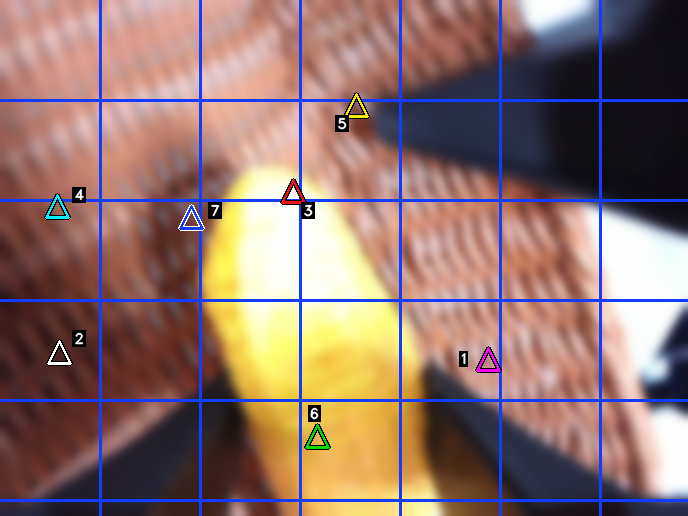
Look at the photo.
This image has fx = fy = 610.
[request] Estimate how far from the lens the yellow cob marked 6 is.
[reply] The depth is 157 millimeters.
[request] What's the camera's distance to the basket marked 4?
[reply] The depth is 176 millimeters.
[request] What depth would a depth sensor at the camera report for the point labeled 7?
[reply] 195 millimeters.
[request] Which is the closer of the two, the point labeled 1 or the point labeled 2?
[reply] The point labeled 2 is nearer.
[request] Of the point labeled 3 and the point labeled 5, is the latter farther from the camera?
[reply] Yes.
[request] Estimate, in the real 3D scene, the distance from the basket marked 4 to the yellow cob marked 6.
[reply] Roughly 100 millimeters in a straight line.
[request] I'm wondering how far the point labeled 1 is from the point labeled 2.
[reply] Somewhere around 142 millimeters.
